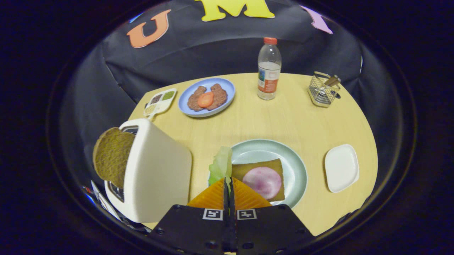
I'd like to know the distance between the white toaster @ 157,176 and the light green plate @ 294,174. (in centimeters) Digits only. 26.0
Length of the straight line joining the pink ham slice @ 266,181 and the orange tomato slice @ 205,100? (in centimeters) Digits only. 31.4
